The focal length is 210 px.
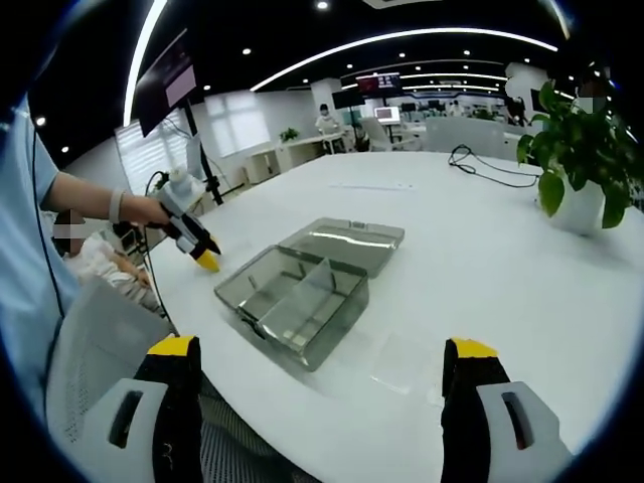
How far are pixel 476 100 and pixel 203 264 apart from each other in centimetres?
664.0

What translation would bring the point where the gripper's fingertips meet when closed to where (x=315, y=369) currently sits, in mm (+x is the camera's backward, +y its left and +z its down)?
(-51, 11, 54)

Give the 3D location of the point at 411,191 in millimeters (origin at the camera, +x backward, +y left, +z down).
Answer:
(-497, -224, -139)

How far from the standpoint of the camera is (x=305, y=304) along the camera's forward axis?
23.1 cm

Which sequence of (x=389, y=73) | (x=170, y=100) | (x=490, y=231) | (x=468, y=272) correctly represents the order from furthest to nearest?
(x=389, y=73), (x=170, y=100), (x=490, y=231), (x=468, y=272)

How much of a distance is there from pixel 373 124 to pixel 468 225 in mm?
2021

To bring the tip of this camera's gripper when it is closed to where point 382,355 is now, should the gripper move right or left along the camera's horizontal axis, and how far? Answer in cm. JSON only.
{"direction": "right", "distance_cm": 5.3}

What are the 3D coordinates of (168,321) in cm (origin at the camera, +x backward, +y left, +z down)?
(-26.8, 25.5, 12.4)

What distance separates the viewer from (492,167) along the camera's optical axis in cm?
58.1

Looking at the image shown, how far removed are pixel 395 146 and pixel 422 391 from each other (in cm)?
231.2

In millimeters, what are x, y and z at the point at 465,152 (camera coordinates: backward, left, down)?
(-831, -727, -479)

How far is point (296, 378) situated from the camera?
0.174 meters

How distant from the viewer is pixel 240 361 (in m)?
0.198

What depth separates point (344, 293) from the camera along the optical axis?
10.11 inches

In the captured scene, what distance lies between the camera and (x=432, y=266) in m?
0.262

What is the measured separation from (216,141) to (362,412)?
5.256 m

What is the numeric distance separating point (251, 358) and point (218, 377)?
4.6 centimetres

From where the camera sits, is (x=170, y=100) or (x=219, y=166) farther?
(x=219, y=166)

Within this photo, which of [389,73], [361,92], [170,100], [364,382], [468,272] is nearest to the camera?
[364,382]

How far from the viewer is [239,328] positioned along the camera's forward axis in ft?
0.791

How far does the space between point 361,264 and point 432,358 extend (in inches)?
5.58

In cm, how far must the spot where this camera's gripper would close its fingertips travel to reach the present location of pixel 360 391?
7.4

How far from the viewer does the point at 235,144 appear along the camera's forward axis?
4.366m

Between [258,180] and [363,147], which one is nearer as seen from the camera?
[363,147]

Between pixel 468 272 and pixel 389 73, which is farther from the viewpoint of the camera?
pixel 389 73

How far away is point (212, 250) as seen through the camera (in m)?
0.405

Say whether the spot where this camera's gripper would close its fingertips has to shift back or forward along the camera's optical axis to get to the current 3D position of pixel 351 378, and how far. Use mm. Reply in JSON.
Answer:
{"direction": "forward", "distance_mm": 38}
